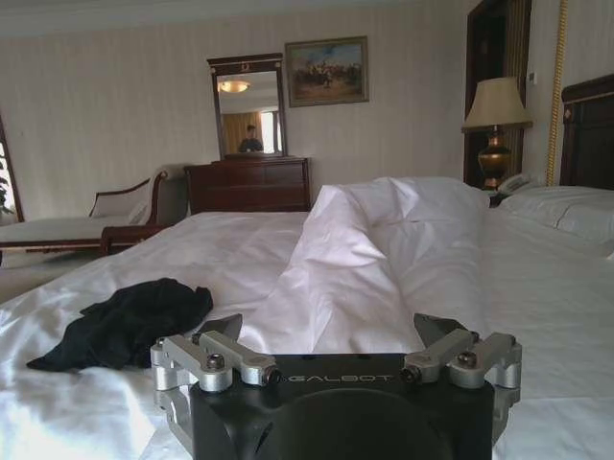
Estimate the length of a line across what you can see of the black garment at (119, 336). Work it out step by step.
Actual size ~ 31.8 cm
Edge pixels: (58, 370), (206, 288)
Size in pixels = sqrt((206 - 58)**2 + (370 - 288)**2) = 169 px
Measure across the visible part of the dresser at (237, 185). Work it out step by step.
Actual size ~ 113.5 cm
Edge pixels: (188, 186), (309, 184)
Size in pixels = sqrt((309 - 188)**2 + (186 - 184)**2) = 121 px
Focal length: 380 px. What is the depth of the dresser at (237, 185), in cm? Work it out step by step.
Distance from the camera = focal length * actual size / size in pixels = 380 * 113.5 / 121 = 356.4 cm
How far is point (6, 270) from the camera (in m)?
3.518
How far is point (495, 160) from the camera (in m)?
2.504
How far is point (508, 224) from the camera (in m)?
1.621
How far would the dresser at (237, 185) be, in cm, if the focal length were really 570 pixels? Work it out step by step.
Distance from the camera = focal length * actual size / size in pixels = 570 * 113.5 / 121 = 534.7 cm
